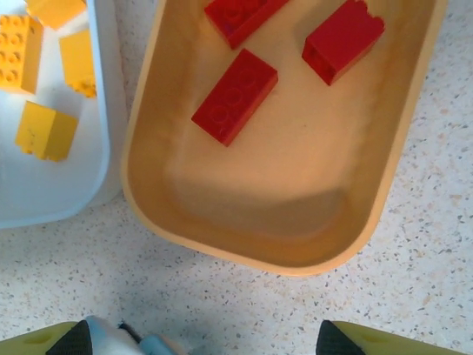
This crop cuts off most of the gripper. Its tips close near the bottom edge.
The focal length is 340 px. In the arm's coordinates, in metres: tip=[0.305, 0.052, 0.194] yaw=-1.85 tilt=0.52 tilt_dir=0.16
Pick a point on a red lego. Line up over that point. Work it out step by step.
Red lego: pixel (349, 34)
Where the gripper would land: (249, 270)
Error right in the image ~ 0.063 m
Error up in the image ~ 0.152 m
Image right, in the arm's axes = (cos(yaw), sin(yaw)) = (cos(-1.85), sin(-1.85)) = (-0.276, -0.961)
Image up, in the arm's axes = (-sin(yaw), cos(yaw)) = (0.961, -0.276)
Move = error right * image right + error up * image up = 0.063 * (-0.276, -0.961) + 0.152 * (0.961, -0.276) = (0.129, -0.102) m
Goal = tip + move = (0.305, 0.052) + (0.129, -0.102) = (0.434, -0.050) m
Length of the move = sqrt(0.129**2 + (-0.102)**2) = 0.164 m
Lined up already (within 0.02 m)? 0.164 >= 0.02, so no
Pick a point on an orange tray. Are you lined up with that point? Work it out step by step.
Orange tray: pixel (287, 202)
Where the gripper would land: (249, 270)
Error right in the image ~ 0.023 m
Error up in the image ~ 0.044 m
Image right, in the arm's axes = (cos(yaw), sin(yaw)) = (cos(-1.85), sin(-1.85)) = (-0.276, -0.961)
Image up, in the arm's axes = (-sin(yaw), cos(yaw)) = (0.961, -0.276)
Move = error right * image right + error up * image up = 0.023 * (-0.276, -0.961) + 0.044 * (0.961, -0.276) = (0.036, -0.034) m
Goal = tip + move = (0.305, 0.052) + (0.036, -0.034) = (0.341, 0.018) m
Length of the move = sqrt(0.036**2 + (-0.034)**2) = 0.050 m
Lined up (within 0.02 m)? 0.050 >= 0.02, so no
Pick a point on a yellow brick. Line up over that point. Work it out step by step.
Yellow brick: pixel (20, 34)
Where the gripper would land: (249, 270)
Error right in the image ~ -0.204 m
Error up in the image ~ 0.196 m
Image right, in the arm's axes = (cos(yaw), sin(yaw)) = (cos(-1.85), sin(-1.85)) = (-0.276, -0.961)
Image up, in the arm's axes = (-sin(yaw), cos(yaw)) = (0.961, -0.276)
Move = error right * image right + error up * image up = -0.204 * (-0.276, -0.961) + 0.196 * (0.961, -0.276) = (0.245, 0.142) m
Goal = tip + move = (0.305, 0.052) + (0.245, 0.142) = (0.550, 0.194) m
Length of the move = sqrt(0.245**2 + 0.142**2) = 0.283 m
Lined up already (within 0.02 m)? 0.283 >= 0.02, so no
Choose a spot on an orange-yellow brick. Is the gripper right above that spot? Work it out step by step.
Orange-yellow brick: pixel (49, 16)
Where the gripper would land: (249, 270)
Error right in the image ~ -0.178 m
Error up in the image ~ 0.211 m
Image right, in the arm's axes = (cos(yaw), sin(yaw)) = (cos(-1.85), sin(-1.85)) = (-0.276, -0.961)
Image up, in the arm's axes = (-sin(yaw), cos(yaw)) = (0.961, -0.276)
Move = error right * image right + error up * image up = -0.178 * (-0.276, -0.961) + 0.211 * (0.961, -0.276) = (0.252, 0.113) m
Goal = tip + move = (0.305, 0.052) + (0.252, 0.113) = (0.557, 0.165) m
Length of the move = sqrt(0.252**2 + 0.113**2) = 0.276 m
Lined up (within 0.02 m)? 0.276 >= 0.02, so no
